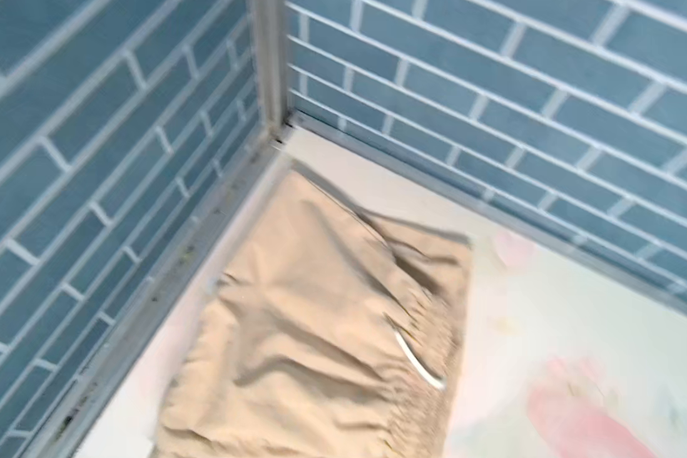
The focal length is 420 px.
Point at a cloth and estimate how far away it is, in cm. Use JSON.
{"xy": [303, 418], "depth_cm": 38.7}
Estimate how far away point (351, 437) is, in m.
0.387
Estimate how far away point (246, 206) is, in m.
0.524
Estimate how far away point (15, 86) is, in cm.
26.5
